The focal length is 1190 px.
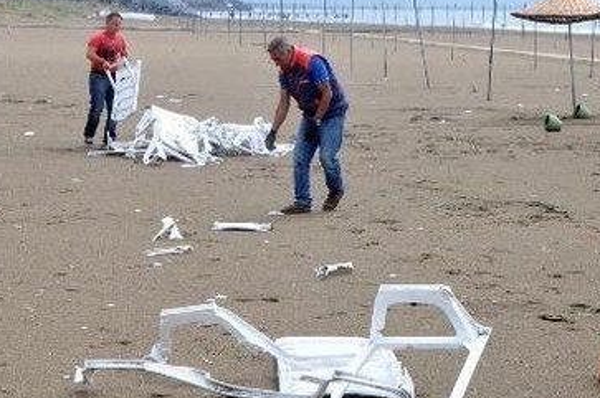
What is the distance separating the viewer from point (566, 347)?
6.34 m

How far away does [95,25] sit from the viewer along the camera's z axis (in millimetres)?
68655

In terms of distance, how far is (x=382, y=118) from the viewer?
20.0m

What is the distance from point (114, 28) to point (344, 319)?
833cm

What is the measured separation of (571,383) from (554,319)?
1.21 metres

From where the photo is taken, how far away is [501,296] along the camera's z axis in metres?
7.48

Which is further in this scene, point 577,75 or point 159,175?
point 577,75

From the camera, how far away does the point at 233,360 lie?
6.13 metres

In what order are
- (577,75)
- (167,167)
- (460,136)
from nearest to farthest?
(167,167), (460,136), (577,75)

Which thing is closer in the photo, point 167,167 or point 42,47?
point 167,167

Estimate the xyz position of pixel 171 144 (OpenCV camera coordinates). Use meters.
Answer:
(-1.49, -0.63, 13.76)

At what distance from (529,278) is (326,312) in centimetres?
167

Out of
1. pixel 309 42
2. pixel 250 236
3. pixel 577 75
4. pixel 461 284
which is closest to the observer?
pixel 461 284

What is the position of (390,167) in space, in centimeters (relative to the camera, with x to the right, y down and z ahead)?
(105, -36, 1377)

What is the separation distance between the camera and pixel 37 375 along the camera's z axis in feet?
19.0

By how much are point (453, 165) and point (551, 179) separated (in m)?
1.36

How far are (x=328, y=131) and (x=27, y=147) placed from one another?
19.3 feet

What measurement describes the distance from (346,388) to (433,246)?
156 inches

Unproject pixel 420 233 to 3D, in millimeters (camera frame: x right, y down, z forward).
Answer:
(975, 281, 9650)

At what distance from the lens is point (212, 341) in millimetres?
6474

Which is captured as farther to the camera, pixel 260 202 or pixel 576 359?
pixel 260 202

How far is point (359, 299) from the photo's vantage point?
7411 millimetres

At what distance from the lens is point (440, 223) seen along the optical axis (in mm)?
10105
